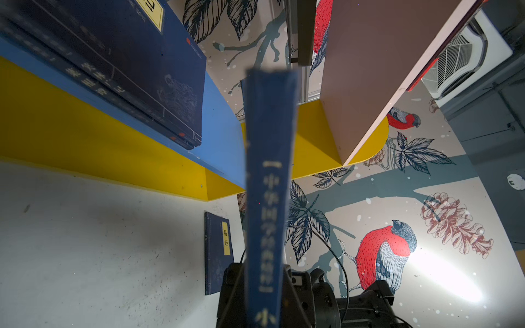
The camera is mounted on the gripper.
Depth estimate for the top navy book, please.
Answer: about 5.7 inches
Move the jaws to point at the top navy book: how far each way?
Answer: left 4.0 inches / up 4.0 inches
